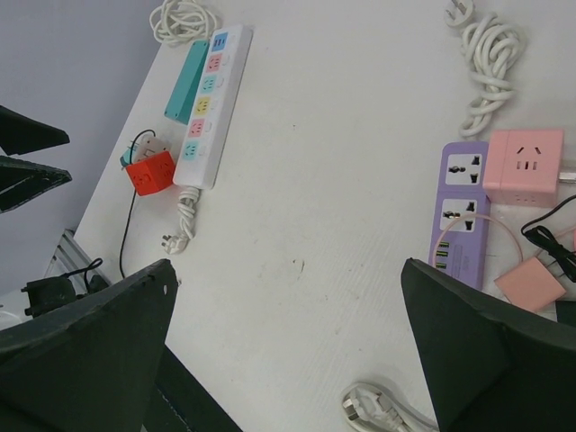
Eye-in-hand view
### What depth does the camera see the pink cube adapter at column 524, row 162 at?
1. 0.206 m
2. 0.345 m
2. 0.345 m

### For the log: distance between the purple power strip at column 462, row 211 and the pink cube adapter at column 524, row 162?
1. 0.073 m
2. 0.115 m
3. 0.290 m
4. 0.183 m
1. 0.073 m

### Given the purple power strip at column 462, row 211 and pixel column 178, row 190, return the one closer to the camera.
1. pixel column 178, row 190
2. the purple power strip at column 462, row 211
2. the purple power strip at column 462, row 211

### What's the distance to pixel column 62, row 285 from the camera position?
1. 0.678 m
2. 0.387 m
1. 0.678 m

